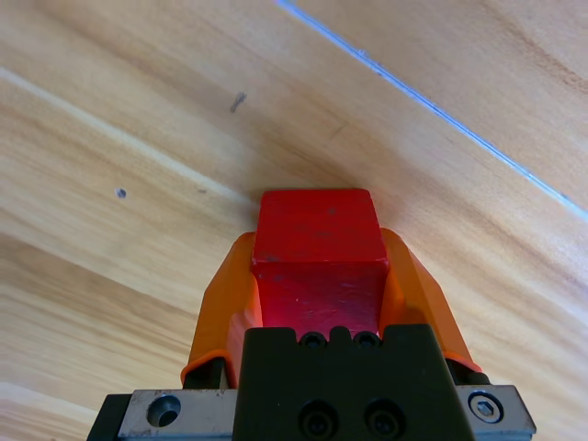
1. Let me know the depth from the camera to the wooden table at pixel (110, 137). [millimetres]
132 mm
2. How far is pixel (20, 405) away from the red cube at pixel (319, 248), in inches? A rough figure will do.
11 in
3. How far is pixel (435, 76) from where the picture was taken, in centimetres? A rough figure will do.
11 cm
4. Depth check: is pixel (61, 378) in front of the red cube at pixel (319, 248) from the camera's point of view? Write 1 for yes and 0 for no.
0
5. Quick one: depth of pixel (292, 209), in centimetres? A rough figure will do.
13 cm
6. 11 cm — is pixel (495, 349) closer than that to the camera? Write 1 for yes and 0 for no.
0
